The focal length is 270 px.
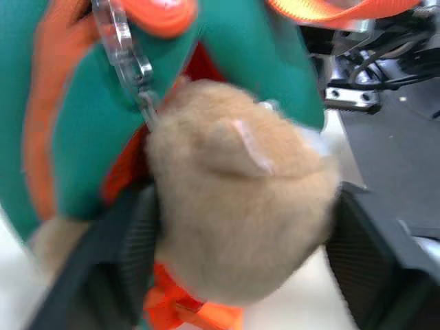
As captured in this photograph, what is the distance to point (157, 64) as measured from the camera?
0.241ft

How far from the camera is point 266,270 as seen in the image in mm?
73

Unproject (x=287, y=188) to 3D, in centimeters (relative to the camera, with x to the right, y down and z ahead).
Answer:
(1.7, 0.6, 7.1)

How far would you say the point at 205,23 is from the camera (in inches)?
3.14

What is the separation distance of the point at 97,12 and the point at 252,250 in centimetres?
7.3

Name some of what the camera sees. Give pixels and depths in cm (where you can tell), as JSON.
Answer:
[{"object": "tan plush toy", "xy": [234, 220], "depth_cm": 6.9}, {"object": "clear glossy plastic zip tag", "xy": [121, 44]}]

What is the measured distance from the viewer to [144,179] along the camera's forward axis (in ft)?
0.267

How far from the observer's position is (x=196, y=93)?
0.264 ft

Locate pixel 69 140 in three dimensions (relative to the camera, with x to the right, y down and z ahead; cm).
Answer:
(-4.1, -0.7, 7.4)

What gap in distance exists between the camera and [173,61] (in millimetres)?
75

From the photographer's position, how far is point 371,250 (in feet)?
0.217

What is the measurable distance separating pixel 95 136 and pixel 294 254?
2.51 inches

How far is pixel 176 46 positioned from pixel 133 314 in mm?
71

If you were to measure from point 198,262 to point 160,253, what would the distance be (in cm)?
1.5

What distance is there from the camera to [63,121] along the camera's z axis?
2.87 inches
